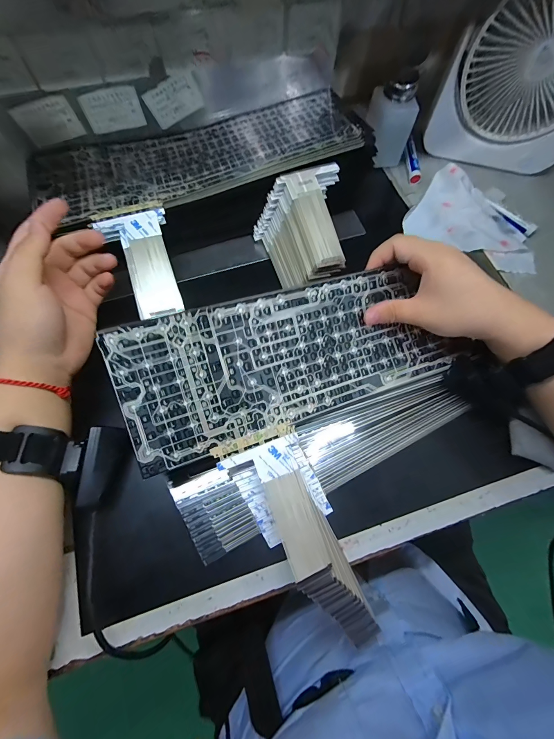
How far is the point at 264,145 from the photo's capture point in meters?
0.353

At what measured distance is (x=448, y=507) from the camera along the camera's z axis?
295 millimetres

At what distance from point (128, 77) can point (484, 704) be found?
2.050 feet

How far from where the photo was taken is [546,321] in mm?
257

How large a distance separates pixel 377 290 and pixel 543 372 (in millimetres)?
158

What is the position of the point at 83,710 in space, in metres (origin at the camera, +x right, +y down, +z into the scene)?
(-0.234, 0.412, 0.369)

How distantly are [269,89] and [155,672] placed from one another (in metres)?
0.811

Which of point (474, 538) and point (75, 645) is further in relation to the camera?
point (474, 538)

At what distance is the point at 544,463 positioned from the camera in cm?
30.2

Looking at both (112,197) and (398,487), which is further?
(112,197)

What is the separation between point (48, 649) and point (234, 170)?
0.465 m

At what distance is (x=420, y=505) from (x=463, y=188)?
1.341 ft

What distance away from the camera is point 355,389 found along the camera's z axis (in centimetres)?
29.8

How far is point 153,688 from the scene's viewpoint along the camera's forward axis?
1.417ft

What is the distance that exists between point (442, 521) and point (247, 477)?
7.50 inches

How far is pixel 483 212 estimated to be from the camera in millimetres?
423

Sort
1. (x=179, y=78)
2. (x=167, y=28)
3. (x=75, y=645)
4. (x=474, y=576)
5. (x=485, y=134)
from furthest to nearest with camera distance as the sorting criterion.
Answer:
1. (x=474, y=576)
2. (x=485, y=134)
3. (x=179, y=78)
4. (x=167, y=28)
5. (x=75, y=645)

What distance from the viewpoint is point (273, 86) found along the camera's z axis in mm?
383

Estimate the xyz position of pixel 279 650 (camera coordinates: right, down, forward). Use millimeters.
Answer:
(3, 314, 341)

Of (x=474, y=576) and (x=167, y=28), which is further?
(x=474, y=576)

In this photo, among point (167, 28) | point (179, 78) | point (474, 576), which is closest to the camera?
point (167, 28)

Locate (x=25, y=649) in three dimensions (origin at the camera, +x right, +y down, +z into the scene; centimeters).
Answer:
(-17.6, 19.6, 21.4)

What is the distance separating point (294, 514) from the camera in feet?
0.845
